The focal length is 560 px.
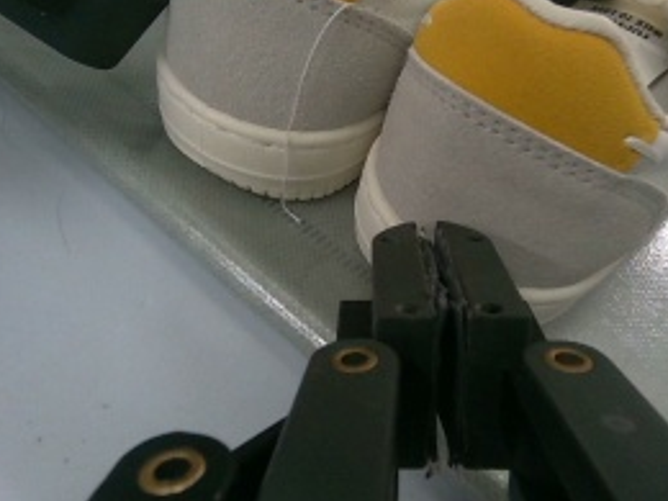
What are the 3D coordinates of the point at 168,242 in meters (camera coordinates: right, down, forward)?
(-0.039, -0.002, 0.135)

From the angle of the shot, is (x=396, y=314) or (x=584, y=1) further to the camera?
(x=584, y=1)

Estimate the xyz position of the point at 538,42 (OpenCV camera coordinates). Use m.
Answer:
(0.035, -0.035, 0.091)

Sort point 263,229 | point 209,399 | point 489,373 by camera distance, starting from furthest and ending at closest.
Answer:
1. point 263,229
2. point 209,399
3. point 489,373

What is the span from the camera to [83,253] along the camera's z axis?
131mm

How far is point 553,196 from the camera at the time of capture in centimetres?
10.1

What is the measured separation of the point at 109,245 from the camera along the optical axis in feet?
0.435

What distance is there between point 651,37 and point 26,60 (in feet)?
0.515

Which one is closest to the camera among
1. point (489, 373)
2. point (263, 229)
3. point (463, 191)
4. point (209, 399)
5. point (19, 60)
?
point (489, 373)

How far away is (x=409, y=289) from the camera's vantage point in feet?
0.264

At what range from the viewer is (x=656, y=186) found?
0.317 feet

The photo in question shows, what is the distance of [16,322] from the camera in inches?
4.69

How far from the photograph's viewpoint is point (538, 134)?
0.095m

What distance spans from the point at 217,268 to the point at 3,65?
88mm

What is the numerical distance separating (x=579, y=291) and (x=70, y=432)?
98 millimetres

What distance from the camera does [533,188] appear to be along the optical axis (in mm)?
99

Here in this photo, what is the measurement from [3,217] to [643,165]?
13.6cm

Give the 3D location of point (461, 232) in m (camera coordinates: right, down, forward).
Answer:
(0.022, -0.003, 0.094)

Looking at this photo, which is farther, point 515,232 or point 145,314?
point 145,314

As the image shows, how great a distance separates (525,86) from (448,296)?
0.133 ft

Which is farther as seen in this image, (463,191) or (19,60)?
(19,60)

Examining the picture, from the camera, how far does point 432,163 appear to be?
0.094 metres

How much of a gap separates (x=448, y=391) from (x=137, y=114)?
0.382 feet
